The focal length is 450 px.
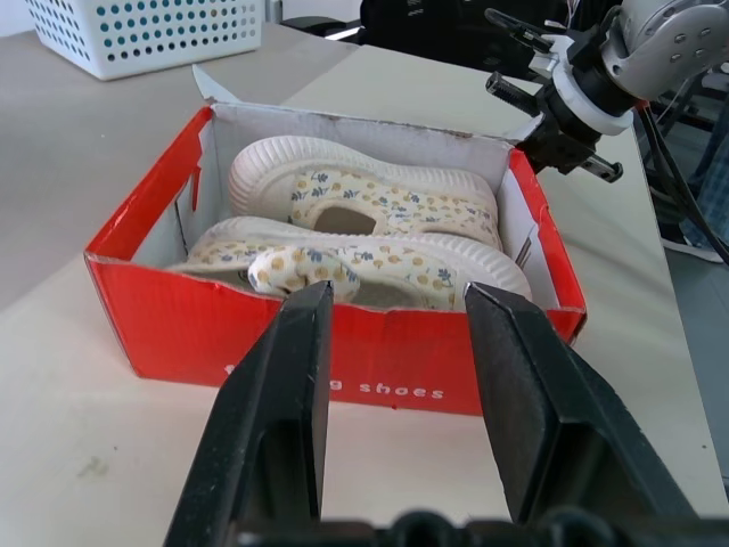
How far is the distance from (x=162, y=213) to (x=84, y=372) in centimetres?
8.3

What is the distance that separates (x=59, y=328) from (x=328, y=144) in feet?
0.57

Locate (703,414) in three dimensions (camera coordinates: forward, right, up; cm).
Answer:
(23.1, 17.6, -7.3)

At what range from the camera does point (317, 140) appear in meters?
0.26

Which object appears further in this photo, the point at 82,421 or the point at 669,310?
the point at 669,310

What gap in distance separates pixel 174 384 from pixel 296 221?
0.11 m

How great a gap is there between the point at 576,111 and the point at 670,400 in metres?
0.18

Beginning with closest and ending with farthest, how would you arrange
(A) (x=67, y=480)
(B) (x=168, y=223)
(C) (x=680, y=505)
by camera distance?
1. (C) (x=680, y=505)
2. (A) (x=67, y=480)
3. (B) (x=168, y=223)

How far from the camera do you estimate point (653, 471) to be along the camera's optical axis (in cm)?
6.2

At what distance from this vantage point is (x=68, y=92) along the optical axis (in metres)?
0.44

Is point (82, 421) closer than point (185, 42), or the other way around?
point (82, 421)

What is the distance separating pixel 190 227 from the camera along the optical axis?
0.24m

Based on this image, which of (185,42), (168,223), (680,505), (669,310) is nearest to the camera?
(680,505)

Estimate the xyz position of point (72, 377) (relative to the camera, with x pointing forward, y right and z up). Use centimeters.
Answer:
(20.6, -13.5, -4.8)

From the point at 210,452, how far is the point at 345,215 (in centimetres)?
19.8

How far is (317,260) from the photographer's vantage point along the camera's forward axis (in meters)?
0.17

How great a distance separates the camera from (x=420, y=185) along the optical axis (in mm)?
266

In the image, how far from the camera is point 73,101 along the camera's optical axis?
425 mm

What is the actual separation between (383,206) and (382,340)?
96 millimetres

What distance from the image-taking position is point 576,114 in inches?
11.13

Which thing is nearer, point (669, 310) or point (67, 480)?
point (67, 480)

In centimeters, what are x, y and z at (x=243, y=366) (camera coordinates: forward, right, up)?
(7.2, -1.9, -1.5)

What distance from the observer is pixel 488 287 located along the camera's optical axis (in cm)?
9.6
